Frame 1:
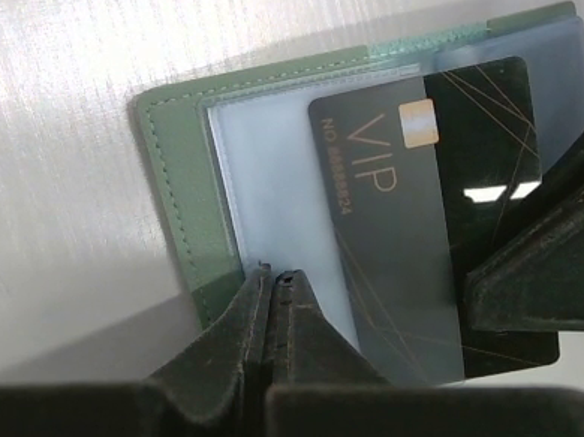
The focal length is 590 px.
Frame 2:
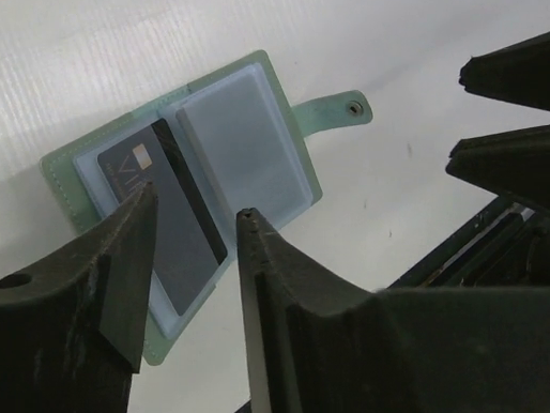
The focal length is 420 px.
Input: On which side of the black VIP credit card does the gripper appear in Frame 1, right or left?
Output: left
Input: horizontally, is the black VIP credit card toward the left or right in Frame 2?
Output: left
